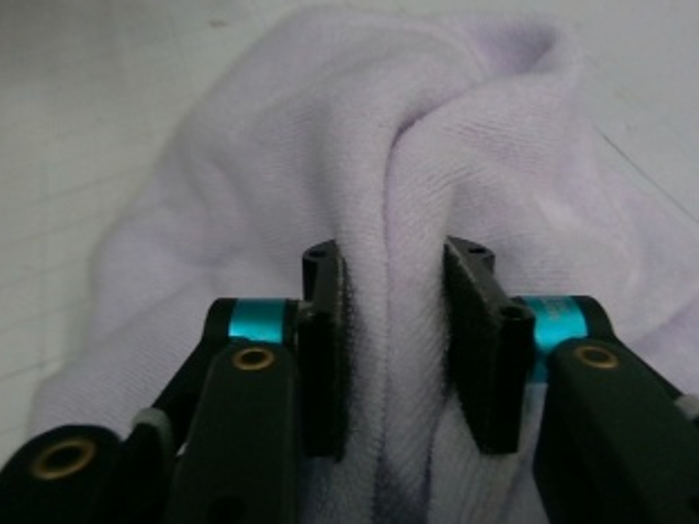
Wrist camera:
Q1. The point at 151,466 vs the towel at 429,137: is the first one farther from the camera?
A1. No.

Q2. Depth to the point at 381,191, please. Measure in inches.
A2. 4.4 inches.

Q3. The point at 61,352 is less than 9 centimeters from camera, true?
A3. No.

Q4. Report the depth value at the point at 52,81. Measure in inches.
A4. 9.8 inches.

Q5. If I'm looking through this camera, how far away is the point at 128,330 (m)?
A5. 0.129 meters.

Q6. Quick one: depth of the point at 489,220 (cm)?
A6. 12.1 centimeters.

